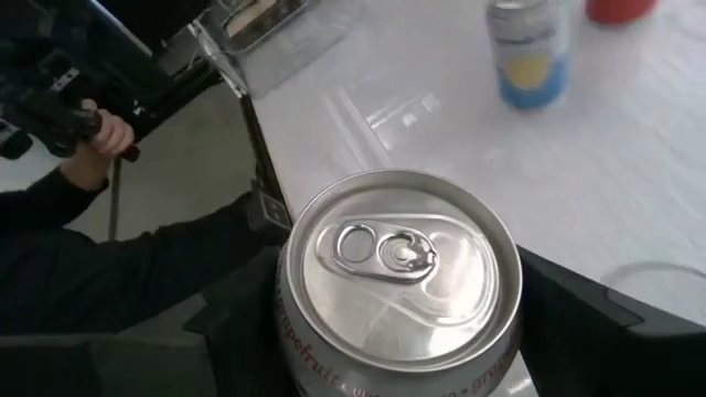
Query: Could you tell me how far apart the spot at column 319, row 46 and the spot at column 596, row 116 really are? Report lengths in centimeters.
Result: 42
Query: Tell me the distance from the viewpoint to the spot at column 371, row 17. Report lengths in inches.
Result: 23
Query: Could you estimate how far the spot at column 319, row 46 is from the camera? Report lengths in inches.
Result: 23
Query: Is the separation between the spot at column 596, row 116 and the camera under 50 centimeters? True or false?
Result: True.
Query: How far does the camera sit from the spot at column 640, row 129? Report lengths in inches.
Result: 13
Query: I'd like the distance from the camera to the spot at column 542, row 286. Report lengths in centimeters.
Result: 8
